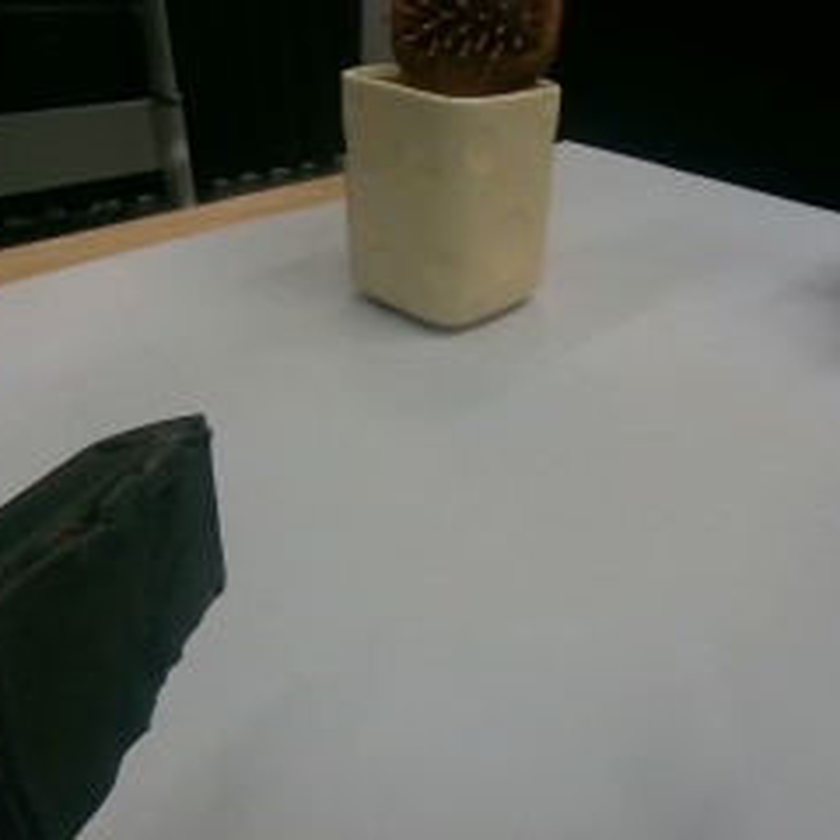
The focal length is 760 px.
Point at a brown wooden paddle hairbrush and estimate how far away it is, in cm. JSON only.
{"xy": [474, 43], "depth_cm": 32.8}
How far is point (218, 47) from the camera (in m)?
2.087
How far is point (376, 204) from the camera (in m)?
0.360
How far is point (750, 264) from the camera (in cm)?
49.1
